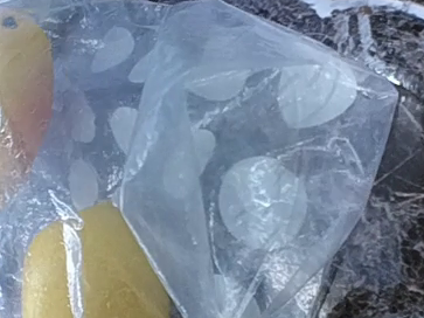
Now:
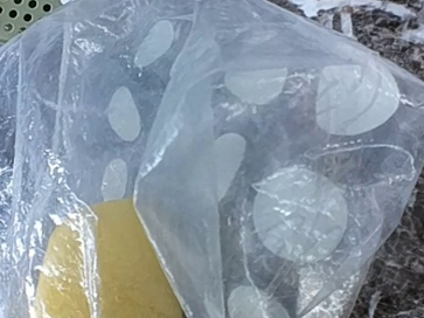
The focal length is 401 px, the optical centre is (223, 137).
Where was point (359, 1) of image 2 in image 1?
[378, 1]
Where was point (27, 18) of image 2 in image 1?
hidden
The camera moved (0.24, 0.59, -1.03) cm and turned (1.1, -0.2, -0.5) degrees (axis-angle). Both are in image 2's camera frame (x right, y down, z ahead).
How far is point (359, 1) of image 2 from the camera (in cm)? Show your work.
In image 1: (378, 1)
Lens distortion: too large to triangulate
Depth by eye ≈ 11.4 cm
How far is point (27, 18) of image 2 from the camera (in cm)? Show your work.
In image 1: hidden, so can't triangulate
Depth by eye ≈ 34.5 cm
